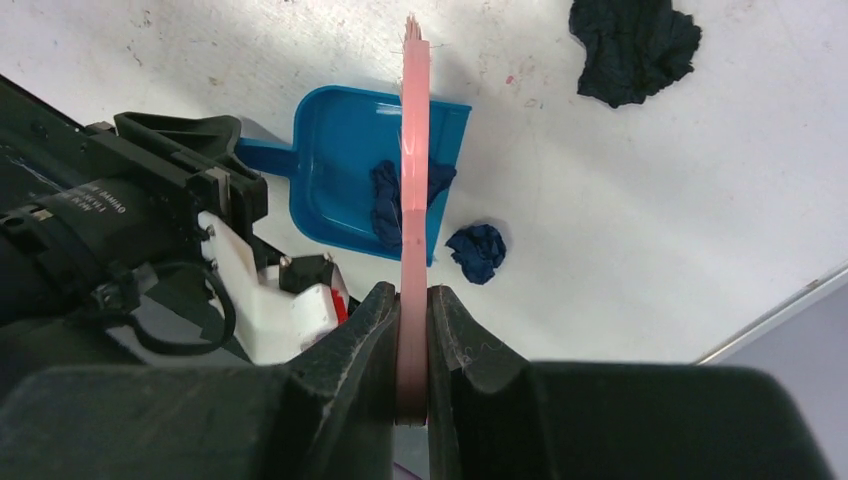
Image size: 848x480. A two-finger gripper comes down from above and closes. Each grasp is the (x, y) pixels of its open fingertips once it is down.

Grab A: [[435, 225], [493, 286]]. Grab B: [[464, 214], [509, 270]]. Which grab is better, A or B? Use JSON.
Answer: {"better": "B", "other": "blocked"}

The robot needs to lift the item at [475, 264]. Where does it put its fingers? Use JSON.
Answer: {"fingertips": [[474, 204], [486, 289]]}

